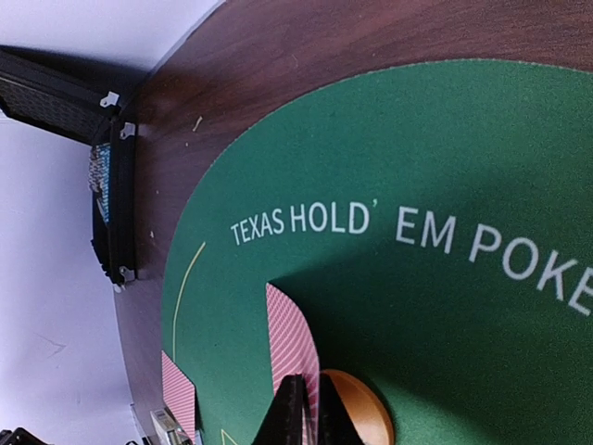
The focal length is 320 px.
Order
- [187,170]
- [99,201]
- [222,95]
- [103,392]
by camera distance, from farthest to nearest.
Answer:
[103,392], [99,201], [187,170], [222,95]

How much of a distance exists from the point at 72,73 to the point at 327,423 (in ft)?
1.623

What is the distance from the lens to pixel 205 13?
20.4cm

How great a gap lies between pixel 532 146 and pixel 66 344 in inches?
32.56

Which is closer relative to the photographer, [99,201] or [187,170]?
[187,170]

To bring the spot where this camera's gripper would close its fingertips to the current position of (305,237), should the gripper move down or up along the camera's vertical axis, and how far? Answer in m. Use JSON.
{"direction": "up", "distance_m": 0.048}

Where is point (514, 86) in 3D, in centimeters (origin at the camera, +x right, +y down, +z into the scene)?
(5.4, -3.4, 6.2)

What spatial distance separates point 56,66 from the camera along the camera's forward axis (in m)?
0.300

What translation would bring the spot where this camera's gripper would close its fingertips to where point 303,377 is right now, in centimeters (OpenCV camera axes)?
(-0.1, -0.1, 0.5)

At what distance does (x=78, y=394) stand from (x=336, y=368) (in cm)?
81.6

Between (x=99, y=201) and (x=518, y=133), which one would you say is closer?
(x=518, y=133)

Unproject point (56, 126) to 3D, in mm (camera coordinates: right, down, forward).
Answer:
(-485, -185, 472)

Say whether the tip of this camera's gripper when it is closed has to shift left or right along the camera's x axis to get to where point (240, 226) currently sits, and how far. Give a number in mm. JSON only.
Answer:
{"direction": "left", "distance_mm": 32}

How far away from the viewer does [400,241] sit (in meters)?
0.091

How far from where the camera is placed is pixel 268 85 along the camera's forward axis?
141 mm

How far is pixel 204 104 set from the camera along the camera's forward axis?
19.5 cm

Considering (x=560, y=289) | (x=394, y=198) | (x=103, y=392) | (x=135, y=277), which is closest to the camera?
(x=560, y=289)

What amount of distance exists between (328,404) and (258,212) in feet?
0.307

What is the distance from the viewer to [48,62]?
0.931ft

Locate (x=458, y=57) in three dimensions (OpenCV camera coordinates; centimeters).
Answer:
(4.5, -4.6, 7.4)

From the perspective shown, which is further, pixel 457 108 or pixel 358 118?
pixel 358 118

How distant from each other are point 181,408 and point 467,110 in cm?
31.4

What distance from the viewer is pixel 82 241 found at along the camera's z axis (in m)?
0.563

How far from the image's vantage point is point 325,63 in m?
0.113

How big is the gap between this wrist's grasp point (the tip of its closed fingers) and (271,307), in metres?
0.051

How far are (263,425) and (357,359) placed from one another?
49mm

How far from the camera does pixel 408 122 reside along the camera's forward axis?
0.087 m
